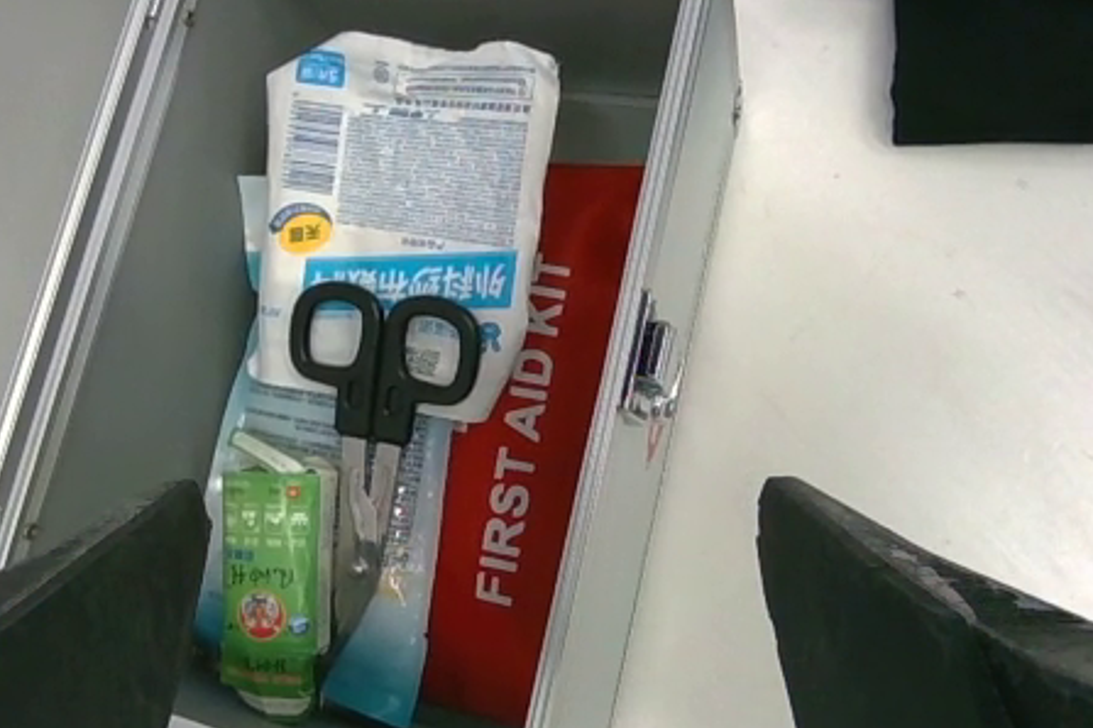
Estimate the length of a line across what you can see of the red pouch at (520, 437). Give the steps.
True span ≈ 18.2 cm
Endpoints: (462, 708), (579, 166)
Span in pixels = sqrt((579 - 462)^2 + (708 - 166)^2) = 554 px
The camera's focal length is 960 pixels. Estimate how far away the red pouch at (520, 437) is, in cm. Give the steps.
Depth = focal length * true span / span in pixels = 960 * 18.2 / 554 = 31.5 cm
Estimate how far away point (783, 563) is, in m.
0.135
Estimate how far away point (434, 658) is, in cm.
30.5
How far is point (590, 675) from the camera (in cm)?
24.9
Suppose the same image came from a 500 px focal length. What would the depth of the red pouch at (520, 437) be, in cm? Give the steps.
Depth = focal length * true span / span in pixels = 500 * 18.2 / 554 = 16.4 cm
